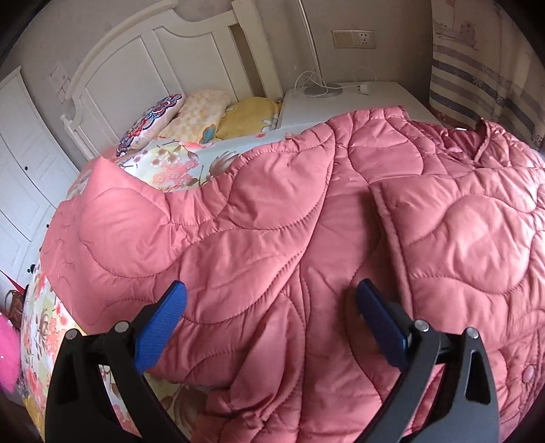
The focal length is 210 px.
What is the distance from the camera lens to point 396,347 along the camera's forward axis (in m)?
0.061

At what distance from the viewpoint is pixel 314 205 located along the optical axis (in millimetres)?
155

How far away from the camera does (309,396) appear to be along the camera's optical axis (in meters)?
0.083

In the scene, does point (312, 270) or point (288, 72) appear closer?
point (312, 270)

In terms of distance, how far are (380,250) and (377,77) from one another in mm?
901

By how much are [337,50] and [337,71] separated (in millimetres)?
93

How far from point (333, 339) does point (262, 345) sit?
0.040 metres

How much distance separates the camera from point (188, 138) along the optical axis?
1.898 ft

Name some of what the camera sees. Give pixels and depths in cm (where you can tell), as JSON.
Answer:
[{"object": "white nightstand", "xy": [340, 99], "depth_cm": 59.6}, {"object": "floral sheet", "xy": [177, 163], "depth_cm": 27.6}, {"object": "white headboard", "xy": [163, 55]}, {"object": "large pink quilted coat", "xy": [290, 218], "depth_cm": 15.2}]

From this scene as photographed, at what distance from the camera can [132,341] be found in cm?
5.8

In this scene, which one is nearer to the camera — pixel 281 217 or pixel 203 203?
pixel 281 217

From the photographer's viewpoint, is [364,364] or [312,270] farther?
[312,270]

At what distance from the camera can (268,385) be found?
0.088 metres

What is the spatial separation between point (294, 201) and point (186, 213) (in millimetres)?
101

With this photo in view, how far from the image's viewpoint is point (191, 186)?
9.59 inches

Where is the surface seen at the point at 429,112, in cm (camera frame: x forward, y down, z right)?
(46.6, -36.5, 51.4)

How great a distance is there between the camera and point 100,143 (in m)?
0.972

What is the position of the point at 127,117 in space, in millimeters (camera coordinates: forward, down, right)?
(839, -587, -785)
